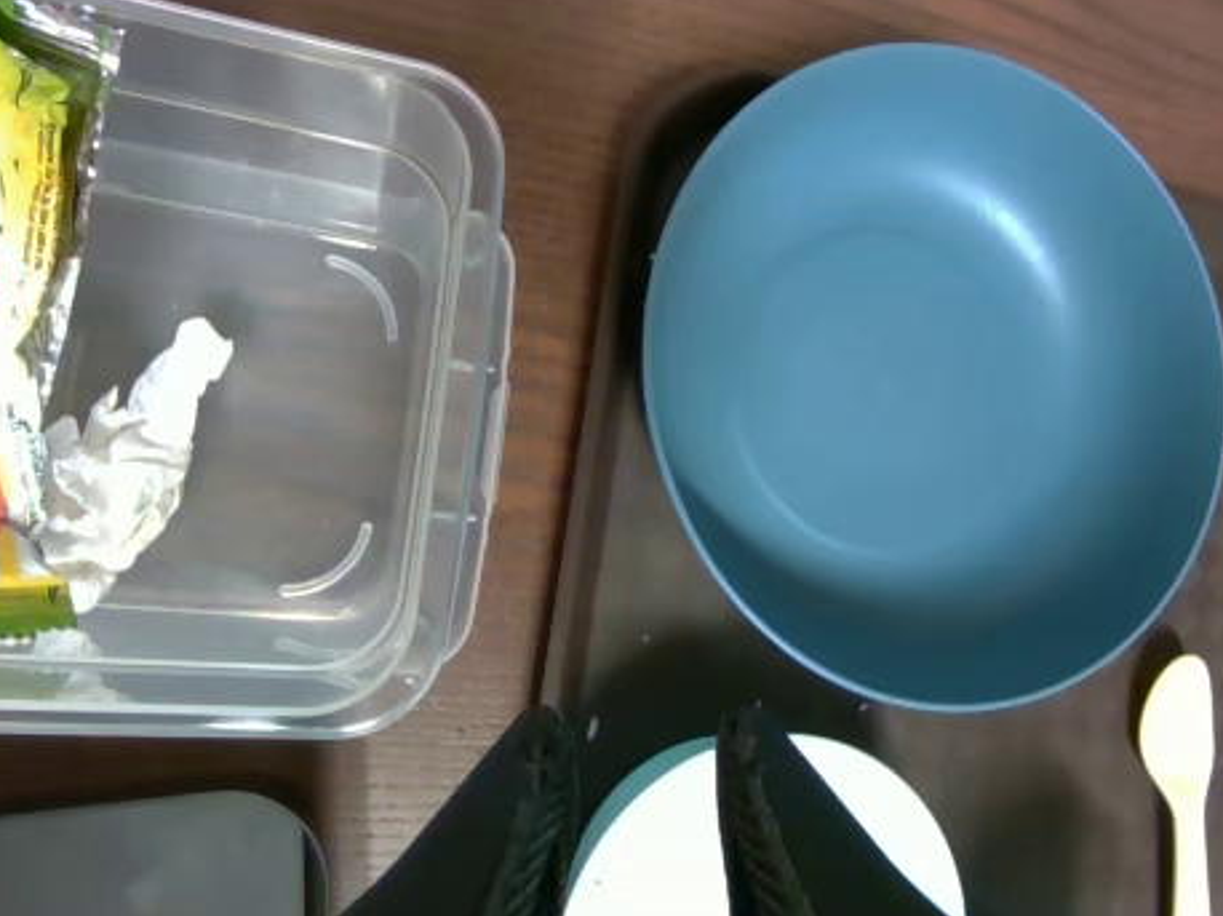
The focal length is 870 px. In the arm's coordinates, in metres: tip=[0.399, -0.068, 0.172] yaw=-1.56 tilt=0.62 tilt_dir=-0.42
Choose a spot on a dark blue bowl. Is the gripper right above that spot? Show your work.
Dark blue bowl: pixel (938, 404)
Where the gripper would land: (469, 612)
Offset right in the picture: about 0.165 m
Offset up in the picture: about 0.071 m
Picture right, in the arm's axes = (cos(yaw), sin(yaw)) = (cos(-1.56), sin(-1.56)) = (0.011, -1.000)
Picture up, in the arm's axes = (-sin(yaw), cos(yaw)) = (1.000, 0.011)
Move = offset right * picture right + offset up * picture up = 0.165 * (0.011, -1.000) + 0.071 * (1.000, 0.011) = (0.073, -0.164) m
Goal = tip + move = (0.399, -0.068) + (0.073, -0.164) = (0.472, -0.232) m
Distance to move = sqrt(0.073^2 + (-0.164)^2) = 0.180 m
Lined up (within 0.02 m)? 0.180 >= 0.02, so no
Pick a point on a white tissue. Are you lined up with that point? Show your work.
White tissue: pixel (118, 460)
Where the gripper would land: (469, 612)
Offset right in the picture: about -0.090 m
Offset up in the picture: about 0.041 m
Picture right, in the arm's axes = (cos(yaw), sin(yaw)) = (cos(-1.56), sin(-1.56)) = (0.011, -1.000)
Picture up, in the arm's axes = (-sin(yaw), cos(yaw)) = (1.000, 0.011)
Move = offset right * picture right + offset up * picture up = -0.090 * (0.011, -1.000) + 0.041 * (1.000, 0.011) = (0.040, 0.090) m
Goal = tip + move = (0.399, -0.068) + (0.040, 0.090) = (0.439, 0.022) m
Distance to move = sqrt(0.040^2 + 0.090^2) = 0.098 m
Lined up (within 0.02 m)? 0.098 >= 0.02, so no
